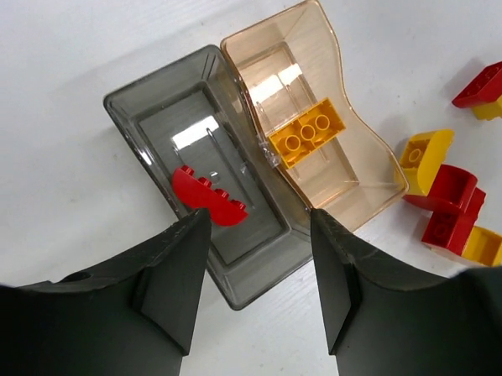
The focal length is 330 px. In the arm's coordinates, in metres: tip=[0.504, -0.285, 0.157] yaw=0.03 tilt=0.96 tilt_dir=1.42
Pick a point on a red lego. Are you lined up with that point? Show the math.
Red lego: pixel (195, 193)
Going straight down, the gripper lands at: (229, 207)
Offset right in the picture: about -0.025 m
Offset up in the picture: about 0.011 m
Picture right, in the arm's axes = (cos(yaw), sin(yaw)) = (cos(0.03), sin(0.03)) = (1.000, 0.030)
Picture up, in the arm's axes = (-sin(yaw), cos(yaw)) = (-0.030, 1.000)
Move = offset right * picture right + offset up * picture up = -0.025 * (1.000, 0.030) + 0.011 * (-0.030, 1.000) = (-0.025, 0.010) m
Goal = tip + move = (0.504, -0.285) + (-0.025, 0.010) = (0.479, -0.275) m
Distance to move = sqrt((-0.025)^2 + 0.010^2) = 0.027 m
Lined up (within 0.02 m)? 0.027 >= 0.02, so no
